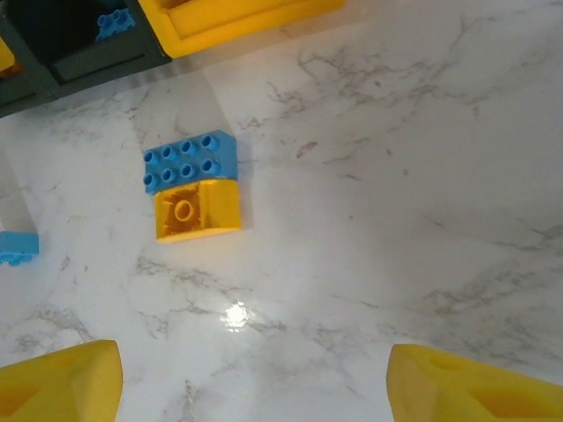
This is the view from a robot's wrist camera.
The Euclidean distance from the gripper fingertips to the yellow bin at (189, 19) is two hundred twenty-two millimetres.
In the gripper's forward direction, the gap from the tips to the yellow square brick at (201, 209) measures one hundred fifty-three millimetres.
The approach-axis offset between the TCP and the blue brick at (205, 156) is one hundred seventy-seven millimetres.
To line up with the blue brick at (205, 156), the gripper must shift left.
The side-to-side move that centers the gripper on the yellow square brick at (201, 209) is thirty-three millimetres to the left.
